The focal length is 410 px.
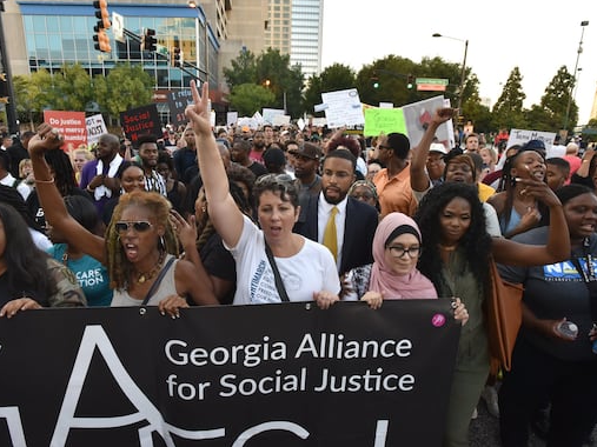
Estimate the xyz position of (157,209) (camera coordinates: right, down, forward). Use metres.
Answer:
(-0.82, -0.08, 2.32)

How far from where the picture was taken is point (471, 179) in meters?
3.99

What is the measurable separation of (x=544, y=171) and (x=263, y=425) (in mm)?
3701

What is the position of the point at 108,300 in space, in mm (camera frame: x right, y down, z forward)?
(-1285, 522, 2704)

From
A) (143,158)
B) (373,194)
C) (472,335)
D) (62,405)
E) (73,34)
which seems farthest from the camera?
(73,34)

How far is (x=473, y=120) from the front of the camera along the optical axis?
138ft

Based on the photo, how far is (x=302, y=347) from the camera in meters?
2.12

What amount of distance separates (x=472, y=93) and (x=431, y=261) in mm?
57686

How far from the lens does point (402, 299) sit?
85.4 inches

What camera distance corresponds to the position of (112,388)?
6.78 ft

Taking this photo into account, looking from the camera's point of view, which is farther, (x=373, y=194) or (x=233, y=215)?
(x=373, y=194)

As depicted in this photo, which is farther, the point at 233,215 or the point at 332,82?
the point at 332,82

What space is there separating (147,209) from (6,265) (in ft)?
2.58

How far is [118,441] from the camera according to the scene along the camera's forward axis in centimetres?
211

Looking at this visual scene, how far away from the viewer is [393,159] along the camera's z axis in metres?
4.21

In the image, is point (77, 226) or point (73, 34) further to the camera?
point (73, 34)

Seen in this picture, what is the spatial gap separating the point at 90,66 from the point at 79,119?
141ft

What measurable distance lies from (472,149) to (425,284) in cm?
729

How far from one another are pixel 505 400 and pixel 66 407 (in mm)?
2669

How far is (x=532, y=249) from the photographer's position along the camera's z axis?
95.7 inches

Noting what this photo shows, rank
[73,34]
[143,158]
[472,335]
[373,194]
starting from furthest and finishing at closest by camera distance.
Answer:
1. [73,34]
2. [143,158]
3. [373,194]
4. [472,335]

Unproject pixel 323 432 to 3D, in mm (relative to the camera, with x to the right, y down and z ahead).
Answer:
(134, 1144, 2225)

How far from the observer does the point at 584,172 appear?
593 cm
